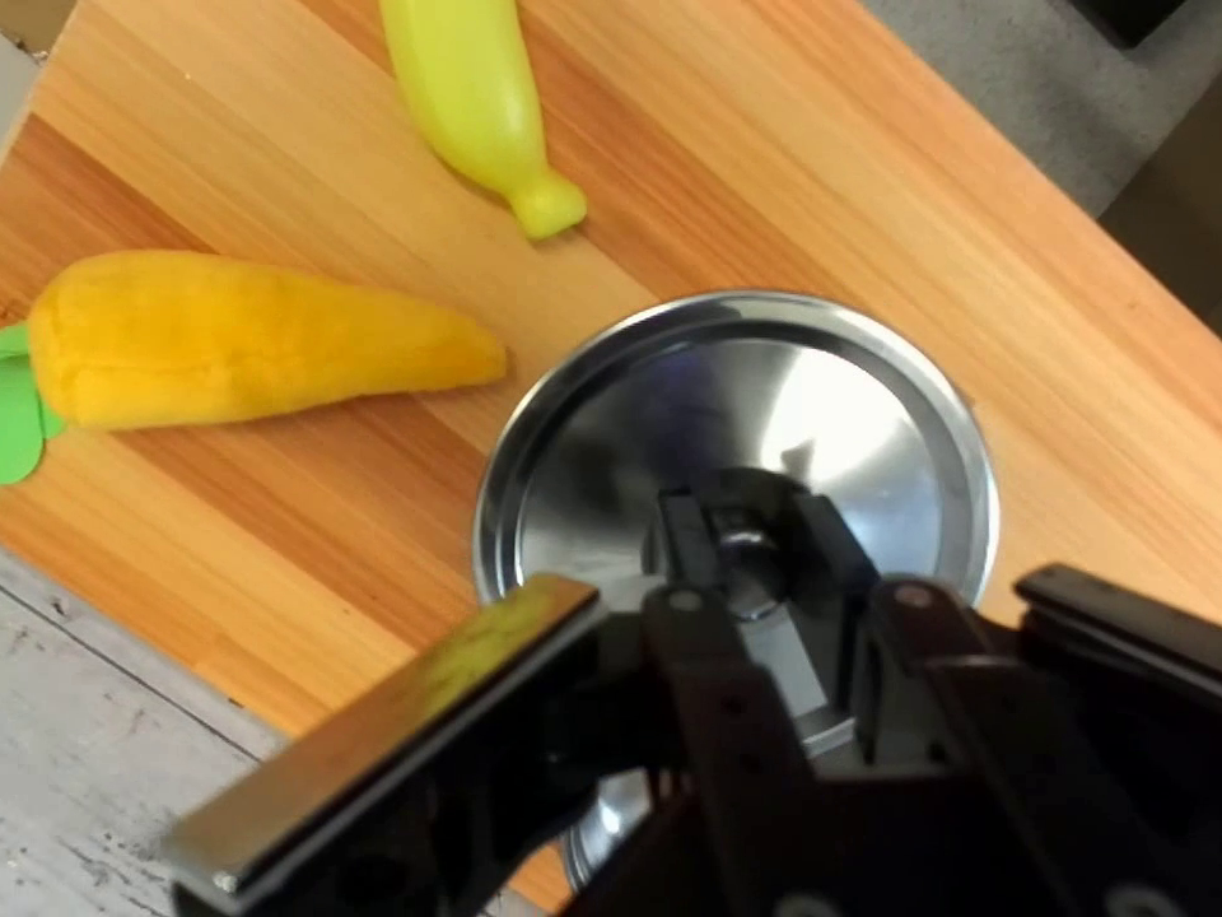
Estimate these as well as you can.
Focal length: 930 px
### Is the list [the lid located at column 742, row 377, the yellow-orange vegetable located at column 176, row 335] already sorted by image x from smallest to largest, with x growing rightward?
no

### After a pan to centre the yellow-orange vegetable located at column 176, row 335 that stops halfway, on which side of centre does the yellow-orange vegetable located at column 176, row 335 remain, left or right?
left

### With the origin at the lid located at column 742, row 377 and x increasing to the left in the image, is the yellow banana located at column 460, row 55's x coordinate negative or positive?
positive

